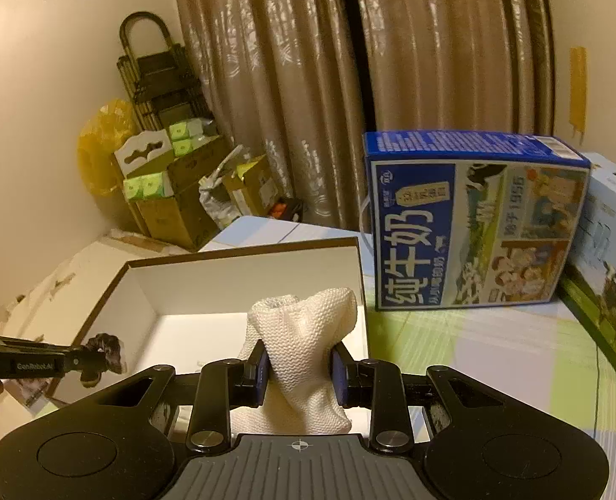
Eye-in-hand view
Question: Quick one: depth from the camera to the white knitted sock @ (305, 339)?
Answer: It's about 12.2 cm away.

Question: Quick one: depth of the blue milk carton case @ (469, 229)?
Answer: It's about 33.4 cm away.

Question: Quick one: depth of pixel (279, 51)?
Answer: It's about 135.7 cm away.

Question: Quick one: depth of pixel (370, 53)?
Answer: It's about 114.7 cm away.

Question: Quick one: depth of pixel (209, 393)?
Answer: It's about 7.4 cm away.

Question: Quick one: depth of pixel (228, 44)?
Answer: It's about 146.0 cm away.

